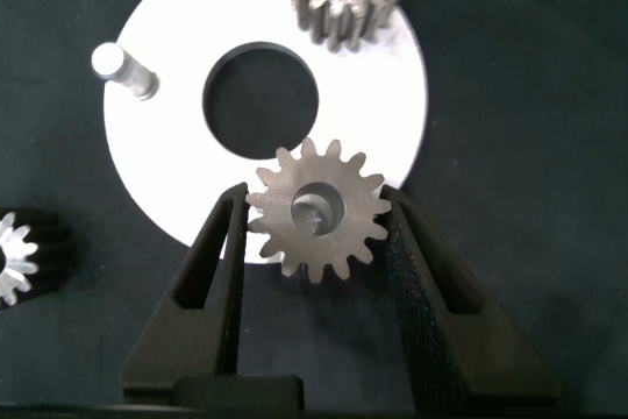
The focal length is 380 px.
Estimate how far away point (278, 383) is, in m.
0.06
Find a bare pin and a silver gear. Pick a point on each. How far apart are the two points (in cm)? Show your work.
Bare pin: pixel (125, 70), depth ≈ 13.9 cm
Silver gear: pixel (318, 225), depth ≈ 11.1 cm
Difference across the image ≈ 8.9 cm
Depth difference = 13.9 - 11.1 = 2.8 cm
Straight-line distance = sqrt(difference across the image^2 + depth difference^2) = sqrt(8.9^2 + 2.8^2) = 9.3 cm
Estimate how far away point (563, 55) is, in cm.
15.8
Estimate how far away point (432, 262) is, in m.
0.09
